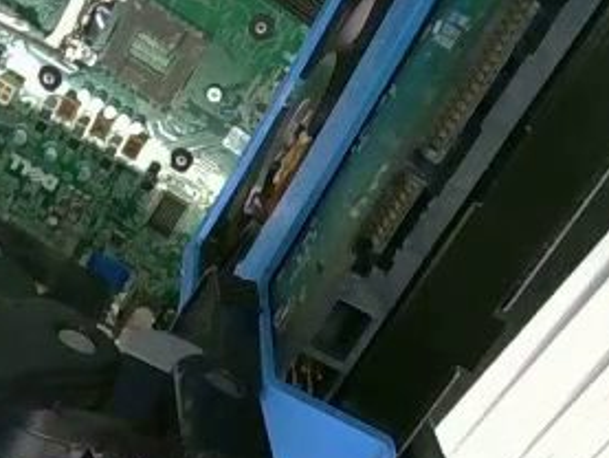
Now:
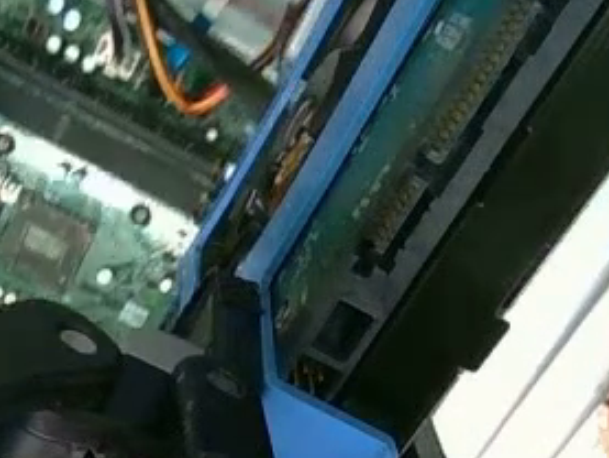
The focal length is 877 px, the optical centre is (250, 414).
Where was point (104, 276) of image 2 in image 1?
[213, 94]
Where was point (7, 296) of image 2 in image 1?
[106, 109]
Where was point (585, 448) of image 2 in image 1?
out of view
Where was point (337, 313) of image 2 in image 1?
moved
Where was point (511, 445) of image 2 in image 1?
[598, 314]
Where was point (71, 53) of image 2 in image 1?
out of view
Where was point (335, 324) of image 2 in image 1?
moved
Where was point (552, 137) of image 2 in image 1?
moved
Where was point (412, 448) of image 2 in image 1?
on the gripper
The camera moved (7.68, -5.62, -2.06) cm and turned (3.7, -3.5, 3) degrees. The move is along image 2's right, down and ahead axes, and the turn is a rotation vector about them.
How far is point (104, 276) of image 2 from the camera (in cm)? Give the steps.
Same point in image 1: (213, 94)
Lens distortion: small
Corrected for the turn = (213, 94) rotated by (-3.7, 3.5, -3) degrees = (252, 158)
Disparity in x = 252 − 104 = 148 px
Pixels from centre = 252 − 250 = 2 px
Depth = (focal length × move right − pixels from centre × move ahead) / disparity = (877 × 7.68 − 2 × (-2.06)) / 148 = (6735.36 − (-4.12)) / 148 = 6739.48 / 148 = 45.5 cm
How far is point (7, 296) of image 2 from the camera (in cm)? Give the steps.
Same point in image 1: (106, 109)
Lens distortion: small
Corrected for the turn = (106, 109) rotated by (-3.7, 3.5, -3) degrees = (149, 180)
Disparity in x = 149 − 7 = 142 px
Pixels from centre = 149 − 250 = -101 px
Depth = (focal length × move right − pixels from centre × move ahead) / disparity = (877 × 7.68 − (-101) × (-2.06)) / 142 = (6735.36 − 208.06) / 142 = 6527.3 / 142 = 46.0 cm
